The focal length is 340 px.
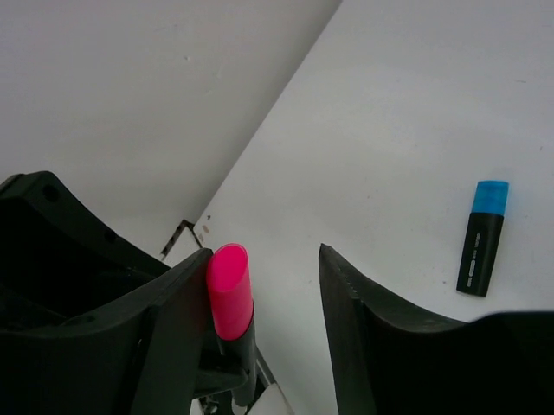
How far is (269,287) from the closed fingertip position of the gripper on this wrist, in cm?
34.0

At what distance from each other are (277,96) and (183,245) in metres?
0.354

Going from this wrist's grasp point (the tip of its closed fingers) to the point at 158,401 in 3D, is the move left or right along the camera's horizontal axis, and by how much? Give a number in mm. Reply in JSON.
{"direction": "left", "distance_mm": 22}

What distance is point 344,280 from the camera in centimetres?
10.1

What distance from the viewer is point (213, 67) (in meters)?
0.612

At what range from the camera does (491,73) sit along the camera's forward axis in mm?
362

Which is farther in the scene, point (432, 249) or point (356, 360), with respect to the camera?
point (432, 249)

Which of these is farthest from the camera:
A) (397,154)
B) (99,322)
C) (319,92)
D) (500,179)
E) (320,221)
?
(319,92)

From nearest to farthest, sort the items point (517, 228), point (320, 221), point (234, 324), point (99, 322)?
1. point (99, 322)
2. point (234, 324)
3. point (517, 228)
4. point (320, 221)

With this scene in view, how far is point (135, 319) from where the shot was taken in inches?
2.85

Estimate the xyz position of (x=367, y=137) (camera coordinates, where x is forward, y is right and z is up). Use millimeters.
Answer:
(453, 118, 97)

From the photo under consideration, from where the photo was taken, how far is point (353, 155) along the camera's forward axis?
458 mm

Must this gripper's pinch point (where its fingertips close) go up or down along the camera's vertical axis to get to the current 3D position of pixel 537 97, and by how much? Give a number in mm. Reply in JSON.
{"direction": "up", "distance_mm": 126}

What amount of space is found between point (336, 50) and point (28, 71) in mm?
478

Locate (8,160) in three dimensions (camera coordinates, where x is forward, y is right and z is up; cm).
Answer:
(53.6, -42.9, 7.9)

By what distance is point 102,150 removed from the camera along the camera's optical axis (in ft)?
1.942

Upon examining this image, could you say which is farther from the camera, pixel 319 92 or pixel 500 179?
pixel 319 92

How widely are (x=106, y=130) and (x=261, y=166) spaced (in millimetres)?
273

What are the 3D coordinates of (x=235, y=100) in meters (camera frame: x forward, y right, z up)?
(0.657, -0.084, 0.210)

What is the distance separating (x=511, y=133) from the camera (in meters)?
0.323

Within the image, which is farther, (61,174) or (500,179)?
(61,174)

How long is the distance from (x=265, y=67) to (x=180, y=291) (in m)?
0.632

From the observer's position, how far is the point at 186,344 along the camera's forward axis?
3.90 inches

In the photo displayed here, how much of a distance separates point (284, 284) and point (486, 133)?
0.962ft

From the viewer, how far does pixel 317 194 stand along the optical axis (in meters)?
0.479

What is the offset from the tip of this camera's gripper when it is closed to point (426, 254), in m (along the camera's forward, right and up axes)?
(0.189, 0.152, -0.025)

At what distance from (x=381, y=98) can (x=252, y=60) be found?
28.8 centimetres
